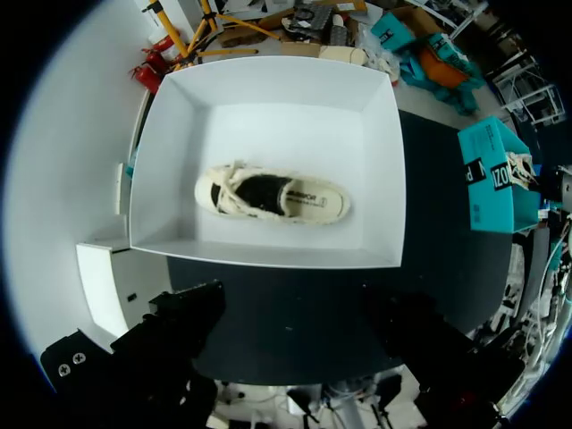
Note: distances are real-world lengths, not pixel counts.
how far apart the spot at pixel 376,98 and the spot at pixel 290,322
45.6 cm

please estimate depth for the spot at pixel 290,322
34.5 cm

Between the spot at pixel 242,135 and the spot at pixel 376,98, which is further from where the shot was taken?
the spot at pixel 242,135

How far is it from the spot at pixel 339,176 over to the spot at pixel 279,335?
34.6 cm

How much distance separates the camera from the spot at pixel 186,108?
29.7 cm

